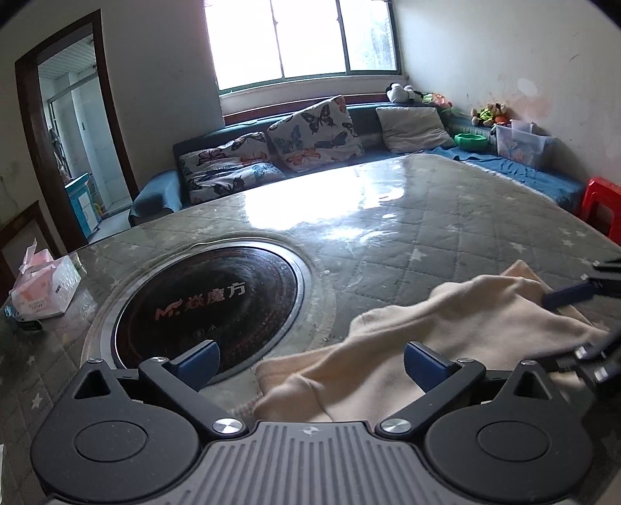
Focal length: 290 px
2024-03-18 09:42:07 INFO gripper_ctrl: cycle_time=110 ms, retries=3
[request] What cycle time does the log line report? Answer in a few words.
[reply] 110 ms
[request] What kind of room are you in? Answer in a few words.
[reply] A living room
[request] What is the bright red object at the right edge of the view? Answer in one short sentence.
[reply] It is a red plastic stool.
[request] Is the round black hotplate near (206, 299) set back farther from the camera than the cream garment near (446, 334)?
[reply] Yes.
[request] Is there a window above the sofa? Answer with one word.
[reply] Yes
